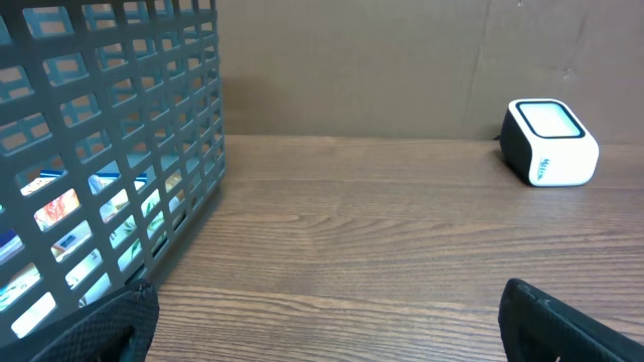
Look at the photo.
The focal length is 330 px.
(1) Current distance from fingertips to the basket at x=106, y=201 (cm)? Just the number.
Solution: 17.6
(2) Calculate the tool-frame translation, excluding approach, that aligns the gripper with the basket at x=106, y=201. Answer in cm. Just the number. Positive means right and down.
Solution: (-13.6, 2.9)
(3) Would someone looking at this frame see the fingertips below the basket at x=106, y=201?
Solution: yes
